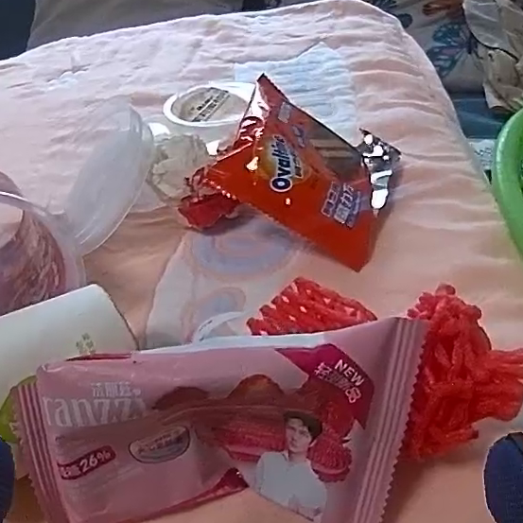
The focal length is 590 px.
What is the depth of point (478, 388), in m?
0.164
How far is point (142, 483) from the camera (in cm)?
18.1
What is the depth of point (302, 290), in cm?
23.1
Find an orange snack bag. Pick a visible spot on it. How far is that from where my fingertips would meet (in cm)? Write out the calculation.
Where the fingertips would meet: at (253, 433), depth ≈ 12.9 cm
Orange snack bag: at (299, 172), depth ≈ 27.4 cm
Ahead = object depth − fingertip depth = 27.4 − 12.9 = 14.5 cm
Right of the fingertips ≈ 2.3 cm
Down from the fingertips ≈ -8.4 cm
Total distance = √(ahead² + right² + down²) = √(14.5² + 2.3² + (-8.4)²) = 16.9 cm
